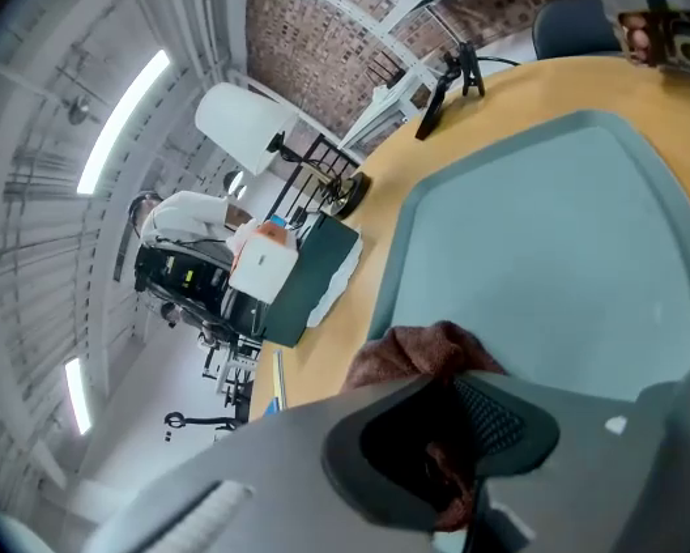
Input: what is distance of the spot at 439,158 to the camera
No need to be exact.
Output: Roughly 24 cm.
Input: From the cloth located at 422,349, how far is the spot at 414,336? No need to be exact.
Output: 1 cm or so.
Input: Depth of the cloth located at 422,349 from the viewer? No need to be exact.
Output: Close to 11 cm.
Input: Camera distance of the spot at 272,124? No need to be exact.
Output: I'd say 31 cm.
